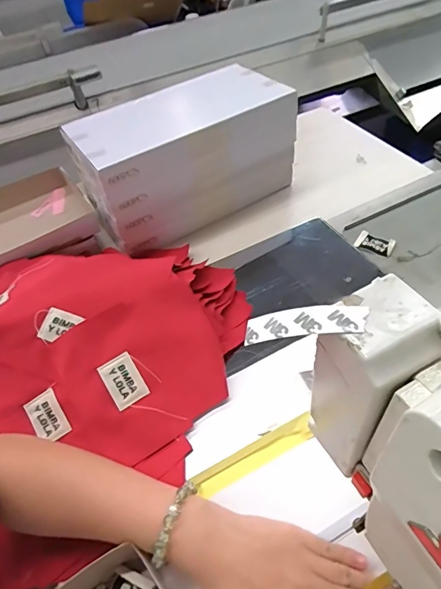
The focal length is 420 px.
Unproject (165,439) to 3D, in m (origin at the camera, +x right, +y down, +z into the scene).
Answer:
(-0.054, 0.142, 0.409)

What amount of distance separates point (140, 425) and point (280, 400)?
14.5 centimetres

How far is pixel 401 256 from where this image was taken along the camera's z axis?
1.829 ft

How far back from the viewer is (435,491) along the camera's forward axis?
0.16 meters

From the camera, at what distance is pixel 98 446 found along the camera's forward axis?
1.346 feet

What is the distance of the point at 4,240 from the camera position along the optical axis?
0.65 m

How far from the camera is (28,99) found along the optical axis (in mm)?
989

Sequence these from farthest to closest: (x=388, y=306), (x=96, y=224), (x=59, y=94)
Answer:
(x=59, y=94) > (x=96, y=224) > (x=388, y=306)

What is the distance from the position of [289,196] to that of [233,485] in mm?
473

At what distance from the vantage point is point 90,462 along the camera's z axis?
14.12 inches

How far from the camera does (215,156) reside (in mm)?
570

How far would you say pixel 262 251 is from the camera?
0.59m

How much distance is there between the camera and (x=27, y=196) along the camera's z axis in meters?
0.67

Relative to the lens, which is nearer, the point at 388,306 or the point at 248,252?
the point at 388,306

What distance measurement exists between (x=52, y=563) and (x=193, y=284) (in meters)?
0.30

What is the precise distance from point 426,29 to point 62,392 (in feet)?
5.24

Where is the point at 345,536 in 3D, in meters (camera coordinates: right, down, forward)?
(0.104, 0.202, 0.347)

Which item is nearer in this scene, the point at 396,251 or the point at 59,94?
the point at 396,251

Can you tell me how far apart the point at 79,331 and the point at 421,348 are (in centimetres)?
34.7

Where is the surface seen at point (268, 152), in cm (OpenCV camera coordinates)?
(7.4, -21.8, 63.6)

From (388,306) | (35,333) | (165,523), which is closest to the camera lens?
(388,306)

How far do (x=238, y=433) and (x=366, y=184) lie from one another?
50.4 cm

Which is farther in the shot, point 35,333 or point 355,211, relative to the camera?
point 355,211
